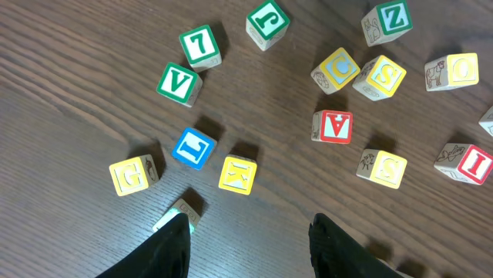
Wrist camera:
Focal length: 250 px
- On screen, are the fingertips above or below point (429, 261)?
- Above.
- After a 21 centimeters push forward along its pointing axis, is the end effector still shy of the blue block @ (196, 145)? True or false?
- False.
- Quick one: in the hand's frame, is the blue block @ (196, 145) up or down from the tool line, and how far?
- Down: 0.034 meters.
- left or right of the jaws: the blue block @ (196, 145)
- Left.
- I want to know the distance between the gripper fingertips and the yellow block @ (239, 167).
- Roughly 0.135 meters.
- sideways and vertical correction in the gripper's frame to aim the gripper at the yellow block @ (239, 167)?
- Left: 0.008 meters, down: 0.052 meters.
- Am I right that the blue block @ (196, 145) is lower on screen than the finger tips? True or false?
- False.
